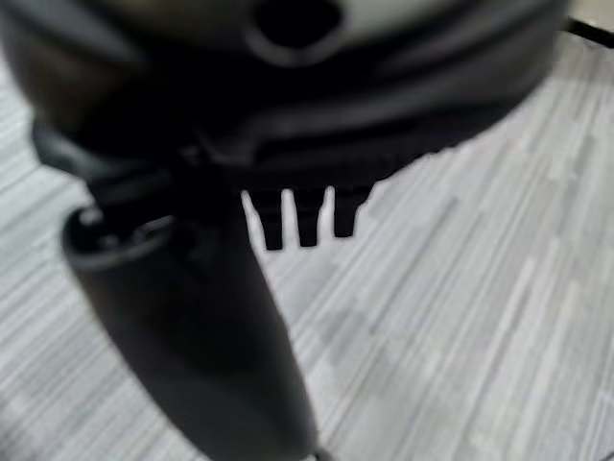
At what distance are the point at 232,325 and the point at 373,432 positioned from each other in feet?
1.772

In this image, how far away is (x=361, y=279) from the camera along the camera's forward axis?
2.022ft

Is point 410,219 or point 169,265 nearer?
point 169,265

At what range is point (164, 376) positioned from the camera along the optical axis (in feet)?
0.209

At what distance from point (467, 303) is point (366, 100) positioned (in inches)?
25.85

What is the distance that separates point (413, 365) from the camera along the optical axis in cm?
54.2

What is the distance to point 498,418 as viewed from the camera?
0.508 metres

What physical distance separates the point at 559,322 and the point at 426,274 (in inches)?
10.79

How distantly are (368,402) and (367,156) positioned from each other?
55.1 centimetres

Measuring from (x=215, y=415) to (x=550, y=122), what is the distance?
110.0 centimetres

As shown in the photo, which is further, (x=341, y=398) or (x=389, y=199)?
(x=389, y=199)

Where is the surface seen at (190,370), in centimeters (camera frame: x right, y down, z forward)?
(-2.6, 2.9, 6.5)

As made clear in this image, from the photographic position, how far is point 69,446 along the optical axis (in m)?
0.472

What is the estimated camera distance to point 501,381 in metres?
0.535

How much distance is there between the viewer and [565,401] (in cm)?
52.0

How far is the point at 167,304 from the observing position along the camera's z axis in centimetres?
5.8

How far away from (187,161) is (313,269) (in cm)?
57.3

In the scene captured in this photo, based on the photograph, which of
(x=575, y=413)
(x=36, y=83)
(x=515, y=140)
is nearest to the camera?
(x=36, y=83)

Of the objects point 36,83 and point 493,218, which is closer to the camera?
point 36,83

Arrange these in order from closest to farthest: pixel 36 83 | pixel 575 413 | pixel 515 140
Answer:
pixel 36 83
pixel 575 413
pixel 515 140

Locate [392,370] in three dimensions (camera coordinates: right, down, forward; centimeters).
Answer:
(16.0, 23.9, 53.6)

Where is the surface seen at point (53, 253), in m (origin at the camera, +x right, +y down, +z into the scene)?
(-0.543, 0.026, 0.620)

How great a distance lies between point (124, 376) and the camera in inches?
20.47
